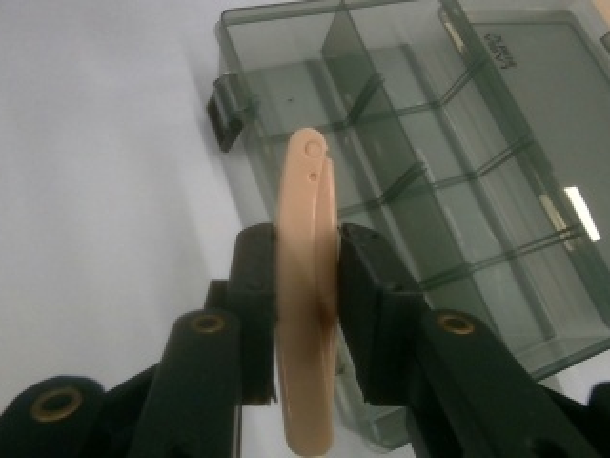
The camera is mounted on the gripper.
What is the depth value of the surface at 424,119?
a) 11.9cm
b) 24.8cm

b

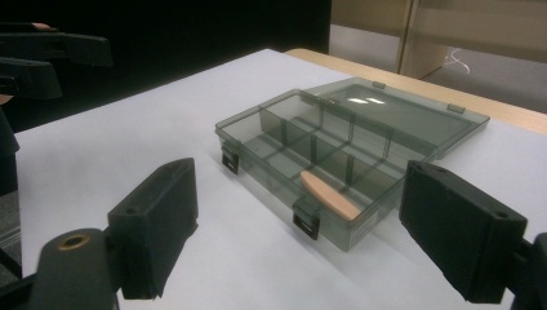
What is the depth value of the surface at 182,110?
a) 88.2cm
b) 44.9cm

b

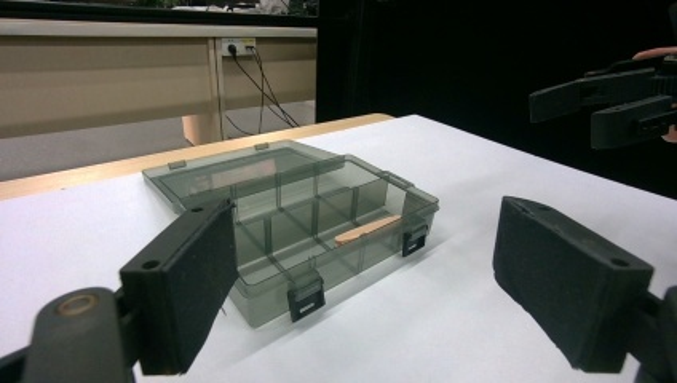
What is the depth value of the surface at 355,77?
a) 239.1cm
b) 58.3cm
c) 28.8cm
d) 118.1cm

d

